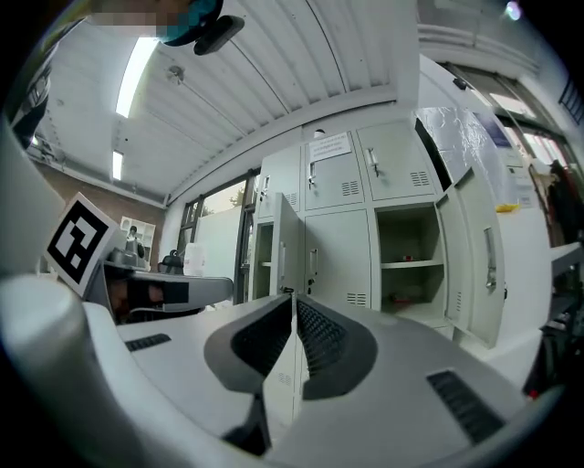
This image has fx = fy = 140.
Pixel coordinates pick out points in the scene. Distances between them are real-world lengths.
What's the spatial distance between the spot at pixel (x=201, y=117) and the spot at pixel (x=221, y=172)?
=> roughly 3.3 ft
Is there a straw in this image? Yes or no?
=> no
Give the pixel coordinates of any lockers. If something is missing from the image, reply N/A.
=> (x=351, y=228)
